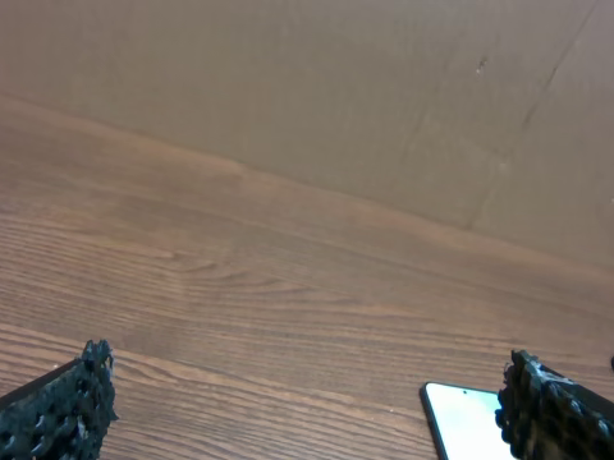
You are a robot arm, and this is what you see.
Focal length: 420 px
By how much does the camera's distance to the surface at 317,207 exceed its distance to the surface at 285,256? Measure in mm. 124 mm
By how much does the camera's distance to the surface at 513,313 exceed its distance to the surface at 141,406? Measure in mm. 224 mm
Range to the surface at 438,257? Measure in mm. 545 mm
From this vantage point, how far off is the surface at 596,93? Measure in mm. 564 mm
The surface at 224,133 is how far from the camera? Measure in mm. 599 mm
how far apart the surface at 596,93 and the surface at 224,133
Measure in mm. 523 mm
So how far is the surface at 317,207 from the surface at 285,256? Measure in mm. 142 mm
